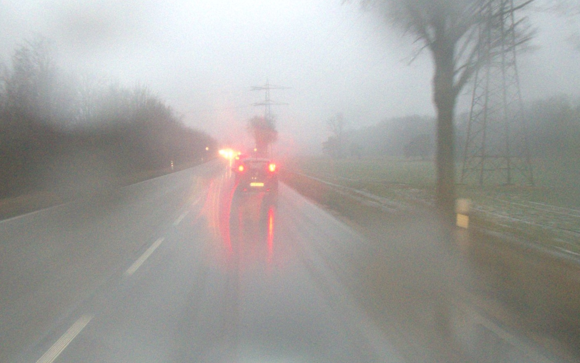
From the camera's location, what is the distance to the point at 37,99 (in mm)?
34957

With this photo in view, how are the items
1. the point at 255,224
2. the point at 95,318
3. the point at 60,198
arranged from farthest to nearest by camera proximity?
the point at 255,224 > the point at 60,198 > the point at 95,318

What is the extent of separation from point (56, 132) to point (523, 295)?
31402 mm

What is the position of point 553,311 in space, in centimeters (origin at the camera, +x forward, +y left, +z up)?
(689, -268, -126)

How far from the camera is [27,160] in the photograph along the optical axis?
29825 mm

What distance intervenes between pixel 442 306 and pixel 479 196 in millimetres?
8139

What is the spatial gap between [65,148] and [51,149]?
983 millimetres

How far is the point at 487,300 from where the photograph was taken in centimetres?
762

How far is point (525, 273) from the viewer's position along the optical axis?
846 centimetres

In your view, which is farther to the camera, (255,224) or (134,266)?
(255,224)

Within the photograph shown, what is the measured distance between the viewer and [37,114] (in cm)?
3416

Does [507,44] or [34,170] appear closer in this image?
[507,44]

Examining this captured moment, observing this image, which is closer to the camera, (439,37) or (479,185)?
(479,185)

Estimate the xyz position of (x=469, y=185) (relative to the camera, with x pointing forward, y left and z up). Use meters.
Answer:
(10.08, -2.71, -0.05)

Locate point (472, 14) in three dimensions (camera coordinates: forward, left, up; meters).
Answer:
(16.96, -4.68, 4.09)

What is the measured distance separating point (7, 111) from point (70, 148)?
13.8 ft

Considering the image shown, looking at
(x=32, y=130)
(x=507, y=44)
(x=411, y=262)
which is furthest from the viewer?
(x=32, y=130)

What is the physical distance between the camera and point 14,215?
51.2ft

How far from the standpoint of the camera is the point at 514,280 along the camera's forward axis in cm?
845

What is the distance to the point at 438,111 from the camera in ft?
57.3

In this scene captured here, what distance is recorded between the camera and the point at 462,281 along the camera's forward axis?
8.51m

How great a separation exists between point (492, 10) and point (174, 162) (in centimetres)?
4540

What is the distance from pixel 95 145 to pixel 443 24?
30.5 meters
